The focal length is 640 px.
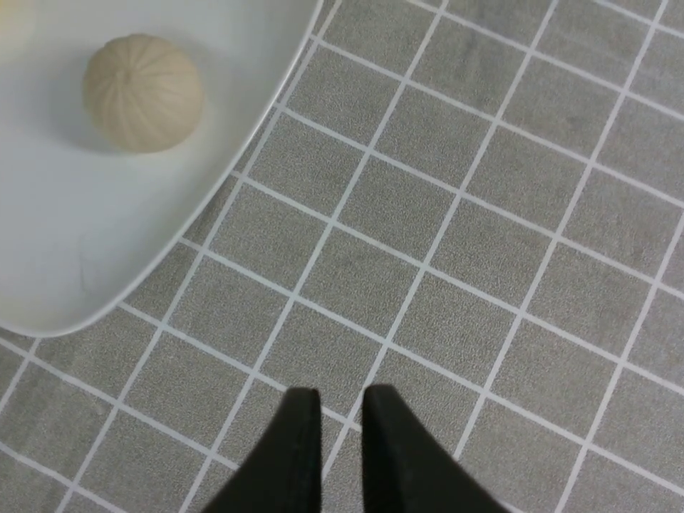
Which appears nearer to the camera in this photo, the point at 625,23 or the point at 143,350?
the point at 143,350

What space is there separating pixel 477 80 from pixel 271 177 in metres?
0.111

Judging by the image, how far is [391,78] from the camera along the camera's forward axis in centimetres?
32.0

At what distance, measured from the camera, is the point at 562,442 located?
0.946 ft

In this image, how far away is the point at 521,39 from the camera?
32.5cm

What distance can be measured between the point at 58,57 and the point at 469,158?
0.682ft

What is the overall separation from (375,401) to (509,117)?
240 millimetres

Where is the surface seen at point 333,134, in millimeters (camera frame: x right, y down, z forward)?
(-4, -59, 315)

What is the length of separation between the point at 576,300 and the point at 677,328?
1.80 inches

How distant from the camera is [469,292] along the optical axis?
30.1 centimetres

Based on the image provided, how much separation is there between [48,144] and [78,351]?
0.333 feet

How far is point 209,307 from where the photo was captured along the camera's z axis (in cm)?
29.8

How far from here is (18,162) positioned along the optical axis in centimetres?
30.8

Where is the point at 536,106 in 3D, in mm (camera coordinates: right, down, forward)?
(93, -72, 318)

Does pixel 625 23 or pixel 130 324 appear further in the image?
pixel 625 23

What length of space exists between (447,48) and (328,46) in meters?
0.059

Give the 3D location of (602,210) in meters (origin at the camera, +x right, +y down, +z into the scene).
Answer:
(0.121, -0.021, 0.308)

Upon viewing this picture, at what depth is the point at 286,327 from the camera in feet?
0.974

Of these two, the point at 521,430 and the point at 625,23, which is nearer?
the point at 521,430

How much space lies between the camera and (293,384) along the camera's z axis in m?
0.292

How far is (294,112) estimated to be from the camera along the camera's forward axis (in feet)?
1.038
